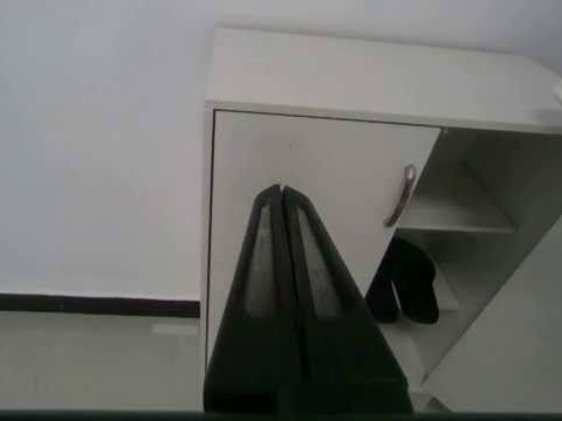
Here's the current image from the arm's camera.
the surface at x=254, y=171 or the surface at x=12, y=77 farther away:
The surface at x=12, y=77
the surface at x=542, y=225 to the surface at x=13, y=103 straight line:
31.4 in
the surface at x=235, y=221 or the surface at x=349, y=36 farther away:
The surface at x=349, y=36
